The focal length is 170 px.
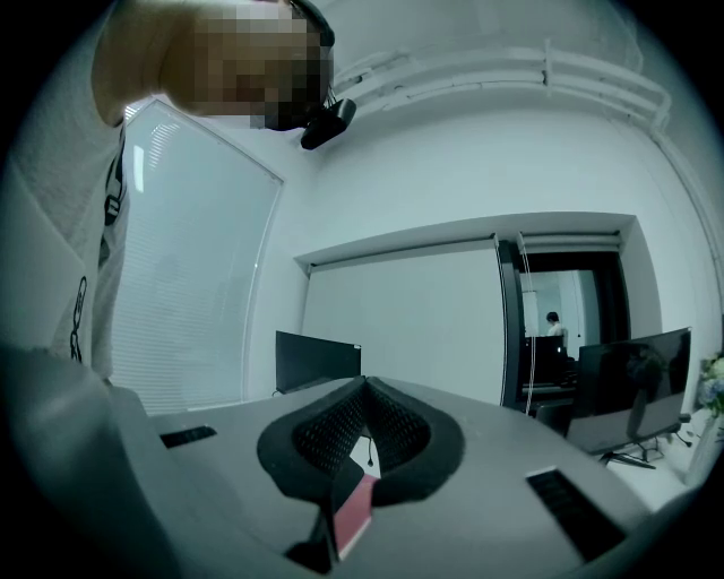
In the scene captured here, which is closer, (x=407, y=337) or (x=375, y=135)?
(x=407, y=337)

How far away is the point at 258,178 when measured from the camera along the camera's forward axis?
42.94 inches

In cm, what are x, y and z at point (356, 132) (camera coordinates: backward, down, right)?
(-152.2, -179.1, -9.0)

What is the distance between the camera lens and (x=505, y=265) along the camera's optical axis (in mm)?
762

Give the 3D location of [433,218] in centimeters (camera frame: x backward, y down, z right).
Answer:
(-82.1, -38.0, 36.1)

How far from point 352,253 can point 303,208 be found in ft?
2.464

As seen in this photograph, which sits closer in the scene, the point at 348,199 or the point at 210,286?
the point at 210,286

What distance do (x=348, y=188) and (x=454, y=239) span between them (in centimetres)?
90.1

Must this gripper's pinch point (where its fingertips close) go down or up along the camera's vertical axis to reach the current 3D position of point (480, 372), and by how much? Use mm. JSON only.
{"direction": "down", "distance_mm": 334}

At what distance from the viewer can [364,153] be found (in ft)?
4.293

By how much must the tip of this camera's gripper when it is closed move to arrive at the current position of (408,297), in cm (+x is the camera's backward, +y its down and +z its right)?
(-83.7, -1.5, 25.5)

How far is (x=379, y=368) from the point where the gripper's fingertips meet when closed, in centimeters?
91.5

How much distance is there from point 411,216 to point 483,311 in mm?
628

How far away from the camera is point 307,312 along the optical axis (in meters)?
1.315

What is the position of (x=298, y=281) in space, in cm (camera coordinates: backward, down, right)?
(-137.0, -8.6, -55.8)

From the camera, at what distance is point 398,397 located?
0.078 metres

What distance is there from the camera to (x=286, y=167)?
4.233 ft

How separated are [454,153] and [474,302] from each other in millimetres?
962

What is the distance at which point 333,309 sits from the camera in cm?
119.0

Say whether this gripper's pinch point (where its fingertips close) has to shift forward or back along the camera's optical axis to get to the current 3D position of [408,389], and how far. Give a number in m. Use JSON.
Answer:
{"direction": "back", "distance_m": 0.020}

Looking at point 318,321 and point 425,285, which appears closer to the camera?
point 425,285

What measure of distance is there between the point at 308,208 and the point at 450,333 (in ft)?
4.976

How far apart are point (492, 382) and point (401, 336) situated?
0.520 metres

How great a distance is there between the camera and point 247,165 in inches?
39.36

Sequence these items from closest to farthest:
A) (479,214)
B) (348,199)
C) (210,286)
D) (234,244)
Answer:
(479,214) → (210,286) → (234,244) → (348,199)

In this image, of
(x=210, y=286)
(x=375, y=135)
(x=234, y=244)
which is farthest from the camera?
(x=375, y=135)

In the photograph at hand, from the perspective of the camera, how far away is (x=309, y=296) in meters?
1.340
